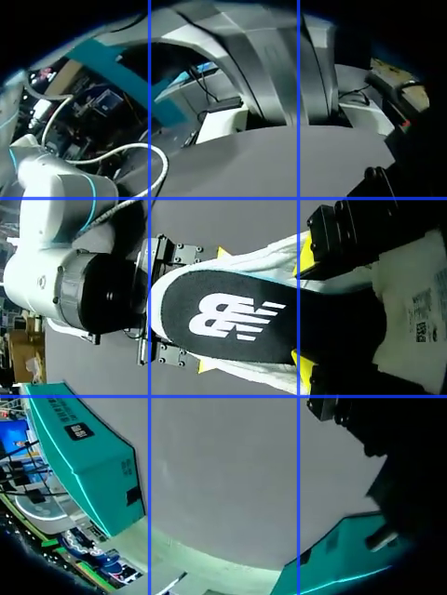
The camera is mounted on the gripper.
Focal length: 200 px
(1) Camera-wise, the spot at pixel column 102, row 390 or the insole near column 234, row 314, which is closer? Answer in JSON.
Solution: {"estimate": "insole near column 234, row 314"}
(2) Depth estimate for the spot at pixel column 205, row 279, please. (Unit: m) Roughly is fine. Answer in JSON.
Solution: {"estimate_m": 0.12}
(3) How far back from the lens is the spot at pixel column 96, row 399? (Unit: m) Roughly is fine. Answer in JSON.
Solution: {"estimate_m": 0.34}
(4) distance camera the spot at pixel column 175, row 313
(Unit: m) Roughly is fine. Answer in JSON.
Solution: {"estimate_m": 0.12}
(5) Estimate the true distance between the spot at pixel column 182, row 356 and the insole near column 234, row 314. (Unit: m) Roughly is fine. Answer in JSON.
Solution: {"estimate_m": 0.09}
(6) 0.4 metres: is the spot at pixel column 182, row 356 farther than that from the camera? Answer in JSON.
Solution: {"estimate": false}
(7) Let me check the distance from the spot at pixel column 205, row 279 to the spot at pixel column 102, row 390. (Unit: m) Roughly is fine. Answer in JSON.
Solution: {"estimate_m": 0.37}
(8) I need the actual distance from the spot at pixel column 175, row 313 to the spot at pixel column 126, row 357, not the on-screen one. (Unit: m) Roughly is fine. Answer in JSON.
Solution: {"estimate_m": 0.24}
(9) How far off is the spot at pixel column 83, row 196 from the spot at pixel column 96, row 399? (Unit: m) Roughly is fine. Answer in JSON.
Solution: {"estimate_m": 0.40}
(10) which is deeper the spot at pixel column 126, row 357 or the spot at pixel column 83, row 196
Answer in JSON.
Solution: {"estimate": "spot at pixel column 126, row 357"}
